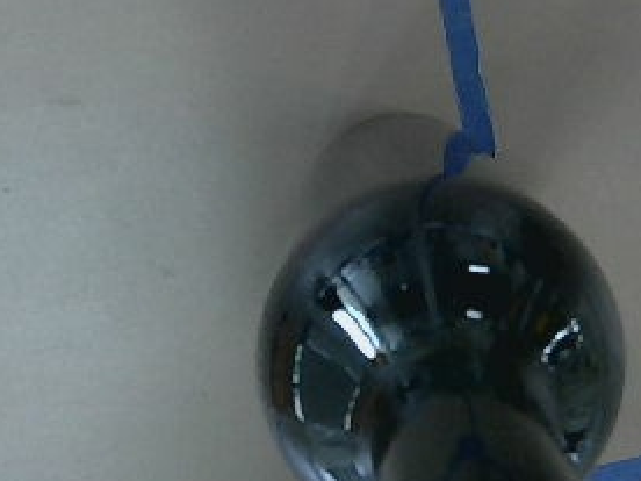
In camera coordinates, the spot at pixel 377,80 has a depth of 0.35 m.
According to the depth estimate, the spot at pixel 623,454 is 0.37 m from the camera.
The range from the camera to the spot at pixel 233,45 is 0.34 m.
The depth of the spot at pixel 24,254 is 0.36 m.
